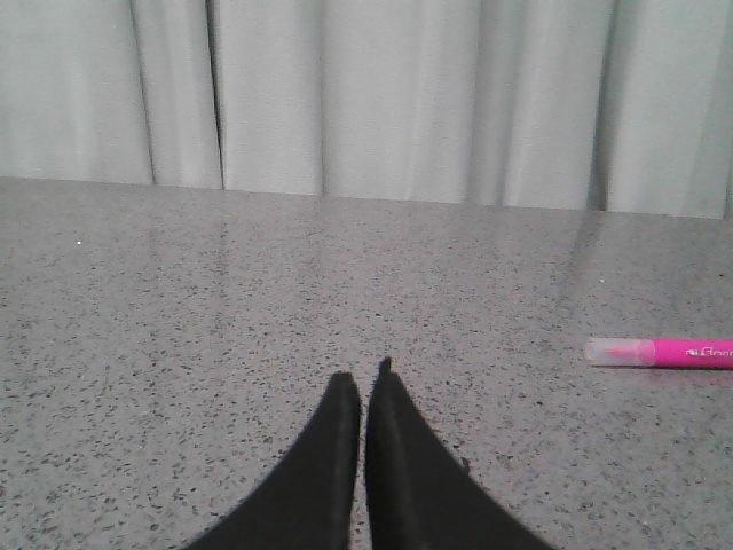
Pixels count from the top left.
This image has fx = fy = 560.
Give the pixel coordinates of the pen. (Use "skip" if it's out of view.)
(664, 353)
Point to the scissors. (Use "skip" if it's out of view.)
skip
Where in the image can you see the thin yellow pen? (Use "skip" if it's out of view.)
skip
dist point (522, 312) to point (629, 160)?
320 mm
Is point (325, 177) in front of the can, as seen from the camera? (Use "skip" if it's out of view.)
skip
